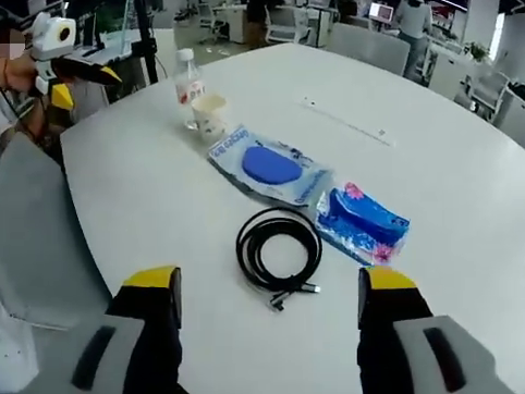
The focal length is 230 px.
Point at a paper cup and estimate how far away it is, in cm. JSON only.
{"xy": [210, 108], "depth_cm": 43.5}
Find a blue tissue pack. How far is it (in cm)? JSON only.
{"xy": [353, 222], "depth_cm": 30.4}
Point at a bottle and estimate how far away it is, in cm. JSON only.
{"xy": [188, 76], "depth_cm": 41.1}
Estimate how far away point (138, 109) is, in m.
0.577
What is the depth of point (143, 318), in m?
0.061
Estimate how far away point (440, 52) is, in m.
1.960
